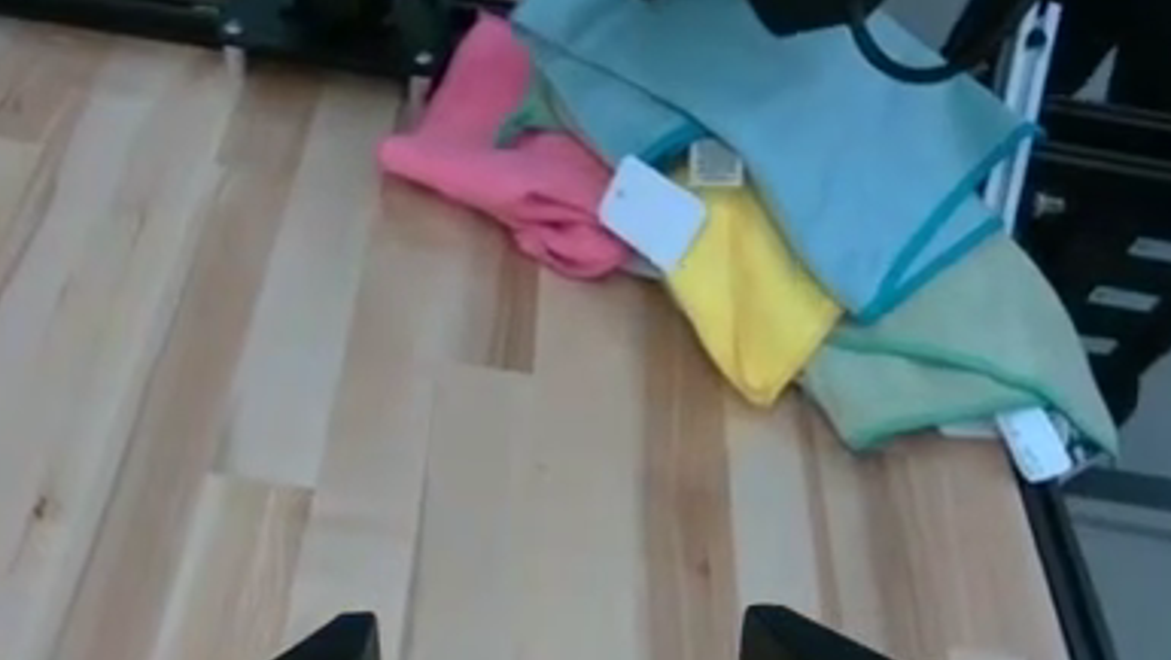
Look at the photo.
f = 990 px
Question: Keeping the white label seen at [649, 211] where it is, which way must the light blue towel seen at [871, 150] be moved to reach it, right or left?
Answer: left

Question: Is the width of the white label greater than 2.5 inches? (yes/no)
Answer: No.

